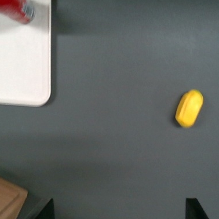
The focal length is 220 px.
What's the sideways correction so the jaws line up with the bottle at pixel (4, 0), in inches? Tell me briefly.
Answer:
Best guess: 7.9 in to the left.
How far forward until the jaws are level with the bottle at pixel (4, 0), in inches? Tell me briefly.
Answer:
The bottle at pixel (4, 0) is 9.5 in ahead.
